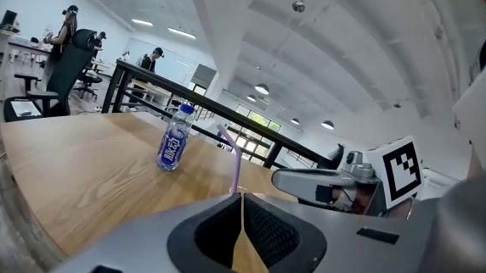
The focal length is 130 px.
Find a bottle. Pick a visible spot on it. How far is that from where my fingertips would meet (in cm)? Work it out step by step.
Where the fingertips would meet: at (250, 193), depth: about 11.0 cm
Bottle: at (175, 139), depth: about 33.8 cm
Forward = object depth - fingertip depth = 33.8 - 11.0 = 22.8 cm
Right of the fingertips: about -19.6 cm
Down from the fingertips: about -3.9 cm
Straight-line distance = sqrt(forward^2 + right^2 + down^2) = sqrt(22.8^2 + (-19.6)^2 + (-3.9)^2) = 30.3 cm
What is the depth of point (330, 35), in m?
2.321
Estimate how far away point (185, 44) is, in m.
4.453
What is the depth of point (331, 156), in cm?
80.6
